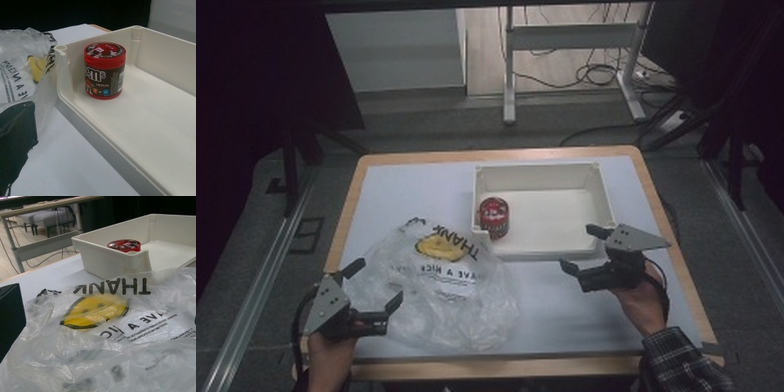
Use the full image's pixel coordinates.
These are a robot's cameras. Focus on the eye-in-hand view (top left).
Input: Measure longest side of the tin near (105, 70). Use cm. Tell me briefly.
Output: Somewhere around 8.9 centimetres.
Input: What's the grasp width for the tin near (105, 70) (cm)? Tell me briefly.
Output: Close to 5.8 centimetres.
Input: How far does the tin near (105, 70) lie from the point of view of this shot (cm)? Tell me briefly.
Output: Somewhere near 25.7 centimetres.
